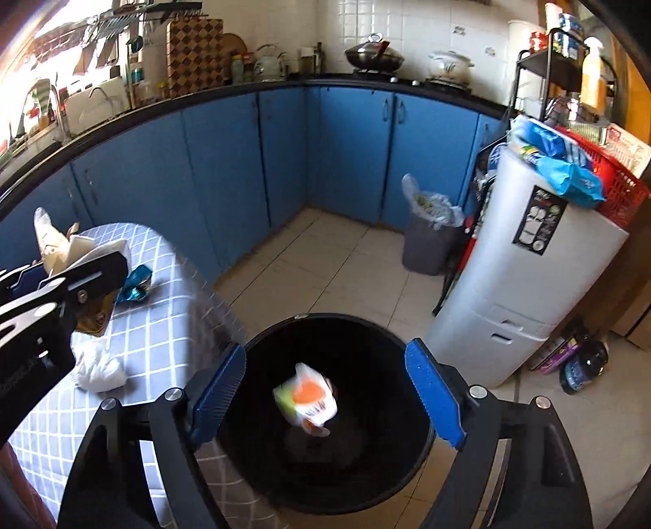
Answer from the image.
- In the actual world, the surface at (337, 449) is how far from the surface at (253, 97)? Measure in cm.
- Close to 111.9 cm.
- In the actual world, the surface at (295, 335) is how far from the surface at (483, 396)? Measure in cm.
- Close to 25.1 cm.
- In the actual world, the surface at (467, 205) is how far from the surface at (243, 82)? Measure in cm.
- Close to 144.0 cm.
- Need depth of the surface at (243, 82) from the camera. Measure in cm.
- Roughly 112.4 cm from the viewpoint.
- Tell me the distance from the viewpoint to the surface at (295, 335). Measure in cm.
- About 29.6 cm.
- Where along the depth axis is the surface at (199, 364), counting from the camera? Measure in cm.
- It's about 18.6 cm away.
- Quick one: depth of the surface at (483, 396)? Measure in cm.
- About 6.3 cm.
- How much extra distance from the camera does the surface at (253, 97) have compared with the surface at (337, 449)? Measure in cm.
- Depth difference is 41.5 cm.
